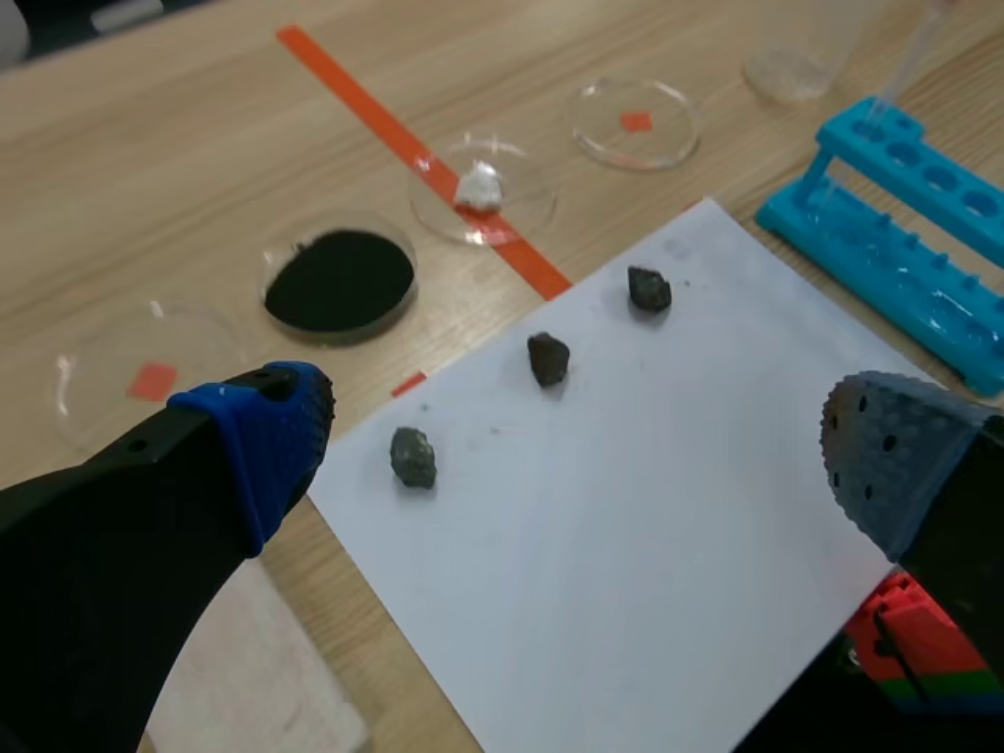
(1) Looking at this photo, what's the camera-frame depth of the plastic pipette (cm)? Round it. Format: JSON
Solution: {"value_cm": 31}
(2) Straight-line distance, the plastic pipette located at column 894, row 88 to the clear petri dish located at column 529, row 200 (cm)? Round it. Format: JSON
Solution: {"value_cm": 20}
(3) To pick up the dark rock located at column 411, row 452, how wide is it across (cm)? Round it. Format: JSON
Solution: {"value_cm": 2}
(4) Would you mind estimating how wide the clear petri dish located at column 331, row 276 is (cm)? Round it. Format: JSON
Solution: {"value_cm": 9}
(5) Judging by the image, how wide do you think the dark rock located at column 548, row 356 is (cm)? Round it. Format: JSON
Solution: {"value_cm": 2}
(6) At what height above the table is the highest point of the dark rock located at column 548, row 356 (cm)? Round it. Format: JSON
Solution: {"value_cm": 2}
